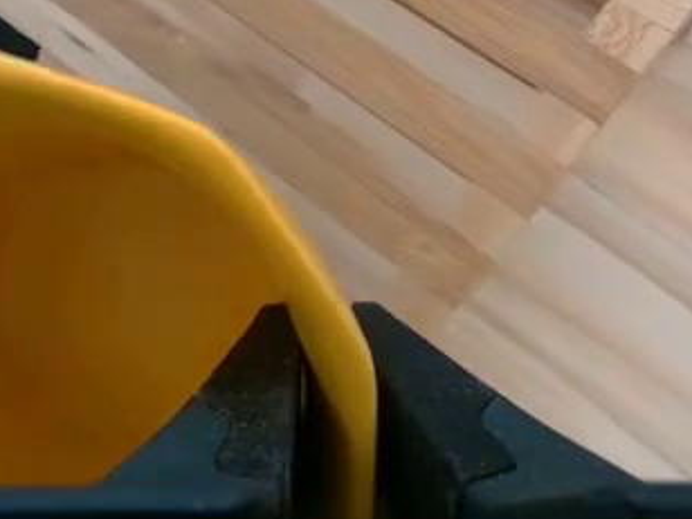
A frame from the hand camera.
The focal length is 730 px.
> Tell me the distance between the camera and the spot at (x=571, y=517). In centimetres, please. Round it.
5 centimeters.
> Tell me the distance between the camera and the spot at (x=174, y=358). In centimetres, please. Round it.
15 centimeters.
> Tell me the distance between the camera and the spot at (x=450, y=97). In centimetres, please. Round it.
18 centimeters.
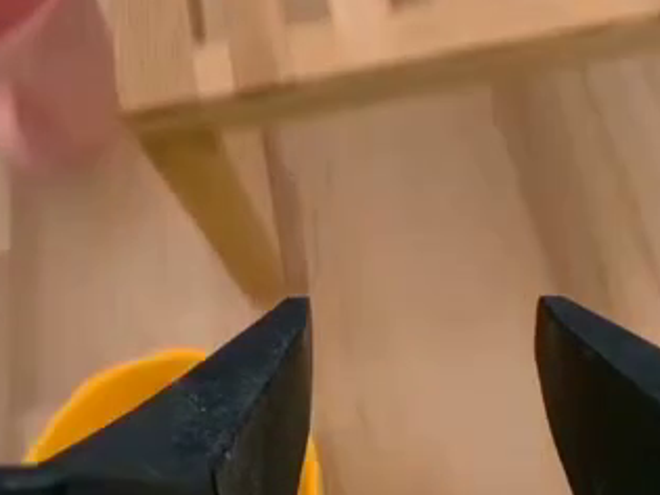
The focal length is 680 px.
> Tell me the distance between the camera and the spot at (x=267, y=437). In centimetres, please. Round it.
8 centimeters.
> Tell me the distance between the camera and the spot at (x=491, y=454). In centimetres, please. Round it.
29 centimeters.
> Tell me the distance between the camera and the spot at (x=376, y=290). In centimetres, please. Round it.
32 centimeters.
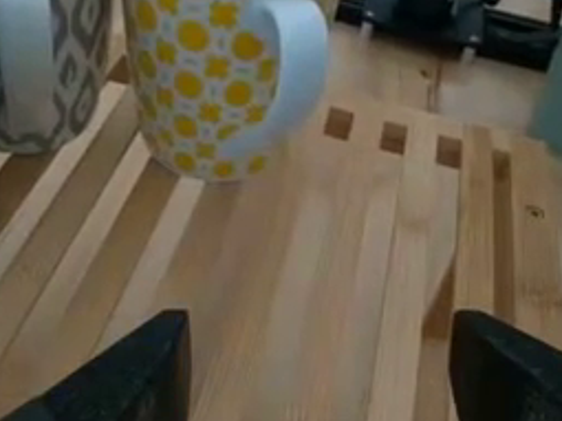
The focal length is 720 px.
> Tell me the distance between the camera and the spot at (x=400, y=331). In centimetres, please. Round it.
25 centimeters.
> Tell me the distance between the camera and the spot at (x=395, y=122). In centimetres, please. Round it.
35 centimeters.
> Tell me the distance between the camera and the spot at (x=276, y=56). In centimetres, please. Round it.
25 centimeters.
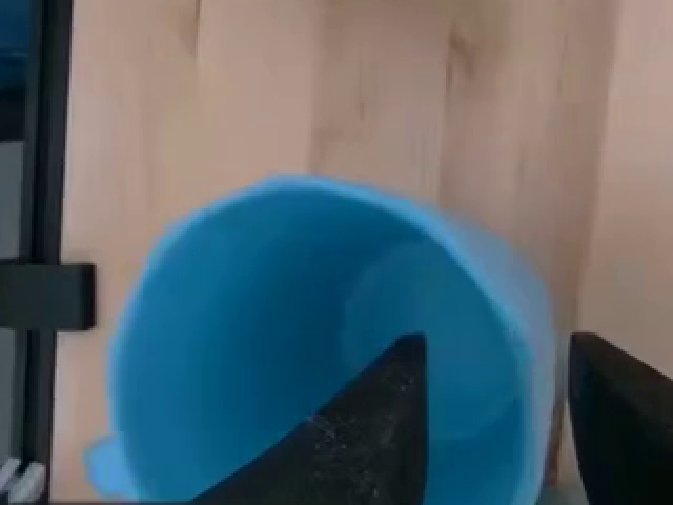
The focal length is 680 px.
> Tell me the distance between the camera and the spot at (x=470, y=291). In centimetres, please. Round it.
22 centimeters.
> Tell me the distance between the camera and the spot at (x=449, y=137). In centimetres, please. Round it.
22 centimeters.
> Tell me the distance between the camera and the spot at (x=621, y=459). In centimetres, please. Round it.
8 centimeters.
